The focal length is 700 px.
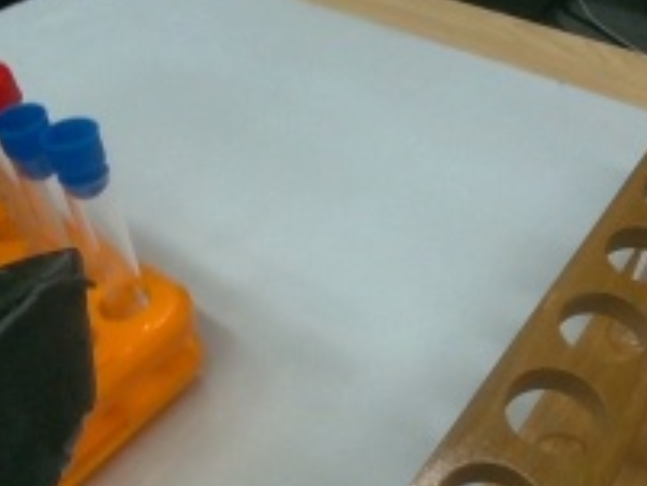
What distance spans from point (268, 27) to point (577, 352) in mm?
385

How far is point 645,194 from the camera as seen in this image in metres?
0.208

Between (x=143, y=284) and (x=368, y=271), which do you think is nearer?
(x=143, y=284)

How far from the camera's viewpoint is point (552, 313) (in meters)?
0.175

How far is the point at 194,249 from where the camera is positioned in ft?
1.086

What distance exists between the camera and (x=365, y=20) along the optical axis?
1.744ft

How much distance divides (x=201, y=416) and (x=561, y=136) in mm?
238

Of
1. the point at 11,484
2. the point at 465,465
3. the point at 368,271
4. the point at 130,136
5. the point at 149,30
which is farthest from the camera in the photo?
the point at 149,30

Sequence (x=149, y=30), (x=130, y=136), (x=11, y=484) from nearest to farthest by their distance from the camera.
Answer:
(x=11, y=484) < (x=130, y=136) < (x=149, y=30)

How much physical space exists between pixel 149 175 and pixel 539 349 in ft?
0.863

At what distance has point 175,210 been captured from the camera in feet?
1.159

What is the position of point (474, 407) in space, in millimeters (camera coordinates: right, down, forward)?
(35, 37, 157)

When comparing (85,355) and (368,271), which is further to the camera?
(368,271)

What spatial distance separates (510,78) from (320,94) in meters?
0.116

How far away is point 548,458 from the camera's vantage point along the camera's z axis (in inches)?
5.78

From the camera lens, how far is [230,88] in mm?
436

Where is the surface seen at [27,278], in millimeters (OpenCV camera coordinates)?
(-32, 4, 78)

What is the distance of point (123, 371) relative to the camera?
226mm

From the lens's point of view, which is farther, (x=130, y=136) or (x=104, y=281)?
(x=130, y=136)

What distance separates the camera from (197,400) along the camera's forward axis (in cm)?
26.9

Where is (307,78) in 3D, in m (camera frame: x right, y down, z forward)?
(-0.010, -0.103, 0.437)

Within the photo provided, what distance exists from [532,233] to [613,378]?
0.166 meters

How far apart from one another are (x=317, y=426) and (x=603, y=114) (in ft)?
0.813
